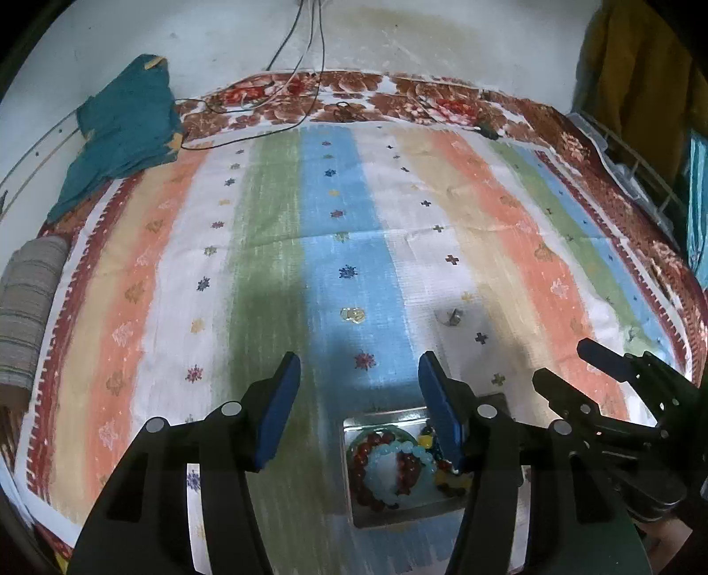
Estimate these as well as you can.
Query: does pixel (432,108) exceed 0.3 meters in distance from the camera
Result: Yep
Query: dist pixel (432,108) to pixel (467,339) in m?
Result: Roughly 0.723 meters
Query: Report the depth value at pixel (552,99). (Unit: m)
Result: Roughly 0.741 meters
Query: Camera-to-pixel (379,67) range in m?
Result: Roughly 0.693 meters
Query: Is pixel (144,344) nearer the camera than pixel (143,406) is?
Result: Nope
